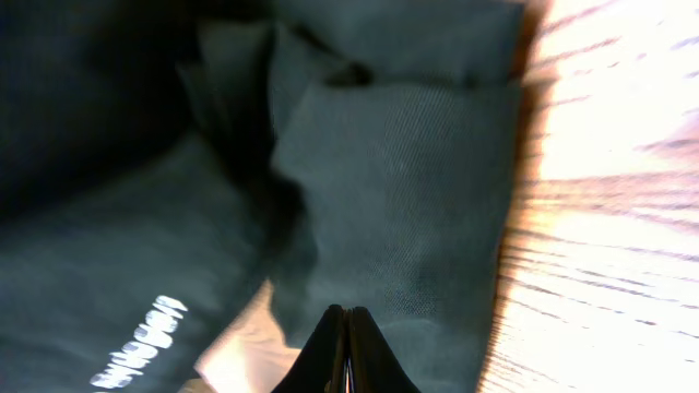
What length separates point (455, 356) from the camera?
16.6cm

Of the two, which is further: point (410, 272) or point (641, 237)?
point (410, 272)

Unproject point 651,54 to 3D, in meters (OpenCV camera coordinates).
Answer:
(0.080, -0.037, 0.092)

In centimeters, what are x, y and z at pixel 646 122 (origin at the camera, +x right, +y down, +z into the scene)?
(8.2, -2.0, 9.7)

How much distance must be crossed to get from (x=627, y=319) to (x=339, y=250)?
11.0cm

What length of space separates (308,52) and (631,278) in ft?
0.47

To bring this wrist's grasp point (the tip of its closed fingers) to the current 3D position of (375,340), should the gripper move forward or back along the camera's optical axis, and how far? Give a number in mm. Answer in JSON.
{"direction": "back", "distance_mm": 24}

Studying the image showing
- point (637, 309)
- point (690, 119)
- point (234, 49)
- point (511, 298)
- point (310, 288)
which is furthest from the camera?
point (310, 288)

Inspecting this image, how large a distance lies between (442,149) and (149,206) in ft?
0.44

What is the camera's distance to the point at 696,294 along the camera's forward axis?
3.91 inches

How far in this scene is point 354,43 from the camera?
0.459ft

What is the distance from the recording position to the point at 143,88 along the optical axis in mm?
170

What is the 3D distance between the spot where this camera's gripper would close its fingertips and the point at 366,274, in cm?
7.2

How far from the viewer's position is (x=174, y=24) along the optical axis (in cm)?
17.0

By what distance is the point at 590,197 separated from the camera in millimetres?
111

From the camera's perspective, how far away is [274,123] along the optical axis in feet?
0.54

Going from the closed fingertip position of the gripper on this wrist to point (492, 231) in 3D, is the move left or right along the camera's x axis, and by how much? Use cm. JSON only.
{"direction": "right", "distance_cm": 5.7}

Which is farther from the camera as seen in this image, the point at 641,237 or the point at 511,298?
the point at 511,298

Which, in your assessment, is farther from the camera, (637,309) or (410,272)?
(410,272)

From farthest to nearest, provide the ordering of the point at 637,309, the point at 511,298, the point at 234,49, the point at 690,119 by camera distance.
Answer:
the point at 234,49, the point at 511,298, the point at 637,309, the point at 690,119

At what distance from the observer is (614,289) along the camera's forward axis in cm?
11.4

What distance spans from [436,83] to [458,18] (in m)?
0.02

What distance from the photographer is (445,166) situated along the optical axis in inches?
5.25

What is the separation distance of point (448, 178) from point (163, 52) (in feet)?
0.48

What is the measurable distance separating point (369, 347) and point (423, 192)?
0.08 metres

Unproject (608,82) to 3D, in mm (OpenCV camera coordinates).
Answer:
(75, -32, 100)

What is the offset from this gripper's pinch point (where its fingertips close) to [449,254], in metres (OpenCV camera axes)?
(0.043, -0.010, 0.052)
